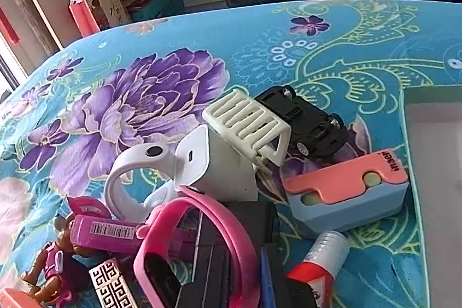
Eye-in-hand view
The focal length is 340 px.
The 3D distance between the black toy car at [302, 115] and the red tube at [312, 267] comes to 4.3 inches.
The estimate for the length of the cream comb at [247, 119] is 2.2 inches.
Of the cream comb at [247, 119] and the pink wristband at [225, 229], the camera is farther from the cream comb.
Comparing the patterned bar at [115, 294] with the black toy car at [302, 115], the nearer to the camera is the patterned bar.
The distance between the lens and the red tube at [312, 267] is 6.0 inches.
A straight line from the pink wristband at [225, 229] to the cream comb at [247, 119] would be 3.5 inches long.
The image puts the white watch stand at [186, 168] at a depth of 7.1 inches.
